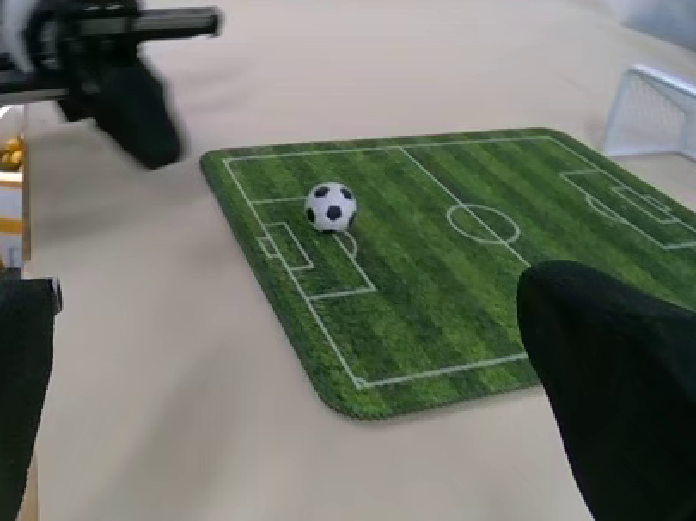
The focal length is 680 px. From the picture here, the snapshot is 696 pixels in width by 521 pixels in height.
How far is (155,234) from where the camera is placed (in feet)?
0.946

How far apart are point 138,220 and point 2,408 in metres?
0.227

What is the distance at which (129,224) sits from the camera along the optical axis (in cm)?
29.2

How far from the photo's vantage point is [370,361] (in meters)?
0.235

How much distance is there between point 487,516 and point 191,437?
3.40 inches

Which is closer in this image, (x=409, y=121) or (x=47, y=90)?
(x=47, y=90)

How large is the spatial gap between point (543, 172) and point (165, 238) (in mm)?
212

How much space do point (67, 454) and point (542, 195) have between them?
0.265 m

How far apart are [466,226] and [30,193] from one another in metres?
0.205

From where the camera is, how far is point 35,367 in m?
0.087

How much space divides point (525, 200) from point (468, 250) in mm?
66

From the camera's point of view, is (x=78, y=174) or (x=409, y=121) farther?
(x=409, y=121)

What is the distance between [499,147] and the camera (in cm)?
40.7

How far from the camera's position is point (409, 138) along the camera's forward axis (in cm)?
40.2

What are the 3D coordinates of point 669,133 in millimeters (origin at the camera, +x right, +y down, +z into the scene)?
(202, -81, 452)

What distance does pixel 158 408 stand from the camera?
0.676 ft

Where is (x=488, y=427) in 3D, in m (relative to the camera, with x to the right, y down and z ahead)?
(0.044, 0.052, 0.219)

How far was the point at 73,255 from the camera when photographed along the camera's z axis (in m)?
0.267

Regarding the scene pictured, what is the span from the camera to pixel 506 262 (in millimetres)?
301

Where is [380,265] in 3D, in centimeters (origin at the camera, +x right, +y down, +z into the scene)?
(1.3, 0.2, 28.6)

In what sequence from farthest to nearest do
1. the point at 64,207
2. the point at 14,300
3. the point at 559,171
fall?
the point at 559,171, the point at 64,207, the point at 14,300

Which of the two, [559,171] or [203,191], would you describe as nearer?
[203,191]

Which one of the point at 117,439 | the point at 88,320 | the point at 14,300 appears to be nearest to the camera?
the point at 14,300
